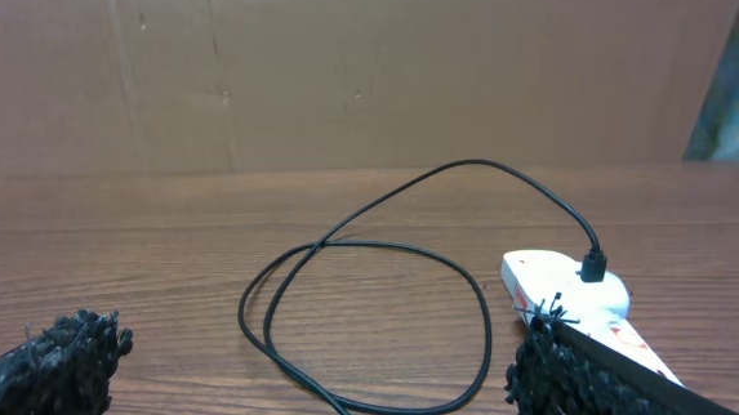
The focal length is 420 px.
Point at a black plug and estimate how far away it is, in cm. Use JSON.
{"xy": [593, 266], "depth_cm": 28.7}
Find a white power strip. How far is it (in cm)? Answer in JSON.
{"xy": [539, 272], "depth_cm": 31.6}
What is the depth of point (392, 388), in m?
0.29
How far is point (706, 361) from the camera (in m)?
0.30
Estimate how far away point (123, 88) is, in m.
0.61
